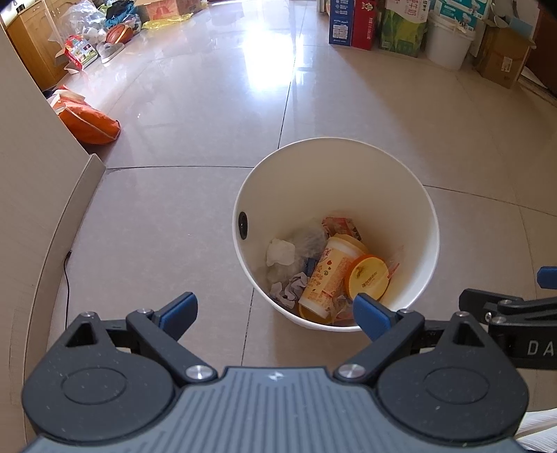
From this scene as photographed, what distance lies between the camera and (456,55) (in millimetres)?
828

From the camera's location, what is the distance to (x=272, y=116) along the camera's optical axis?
2.436ft

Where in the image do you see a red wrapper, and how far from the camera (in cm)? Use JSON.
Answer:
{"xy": [342, 227], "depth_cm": 44.3}

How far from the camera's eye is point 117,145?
0.753 m

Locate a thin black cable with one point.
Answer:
(66, 278)

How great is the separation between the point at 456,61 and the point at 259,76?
1021 mm

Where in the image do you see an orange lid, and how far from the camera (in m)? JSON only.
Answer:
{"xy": [370, 276], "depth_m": 0.355}

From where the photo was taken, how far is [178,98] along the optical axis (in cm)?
83.7

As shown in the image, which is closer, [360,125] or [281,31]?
[360,125]

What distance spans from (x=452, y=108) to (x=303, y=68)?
615 millimetres

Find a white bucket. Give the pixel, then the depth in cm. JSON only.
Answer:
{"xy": [448, 43], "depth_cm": 78.9}

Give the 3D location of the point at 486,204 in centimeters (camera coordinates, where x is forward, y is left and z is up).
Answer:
(57.5, -61.2, 9.0)

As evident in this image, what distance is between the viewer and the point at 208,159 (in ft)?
2.239

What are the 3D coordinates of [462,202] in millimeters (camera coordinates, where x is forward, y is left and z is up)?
(582, -510, 90)

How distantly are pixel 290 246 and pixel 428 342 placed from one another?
36.6 centimetres

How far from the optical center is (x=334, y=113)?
0.738m

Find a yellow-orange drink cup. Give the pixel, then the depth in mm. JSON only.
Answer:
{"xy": [327, 275], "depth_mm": 403}

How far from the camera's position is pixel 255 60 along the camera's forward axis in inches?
36.22

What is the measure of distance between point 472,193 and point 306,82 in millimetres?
672

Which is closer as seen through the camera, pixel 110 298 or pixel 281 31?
pixel 110 298

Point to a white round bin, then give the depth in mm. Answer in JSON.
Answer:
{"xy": [348, 181], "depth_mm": 375}

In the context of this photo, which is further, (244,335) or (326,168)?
(244,335)

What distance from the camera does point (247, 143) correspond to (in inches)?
27.48
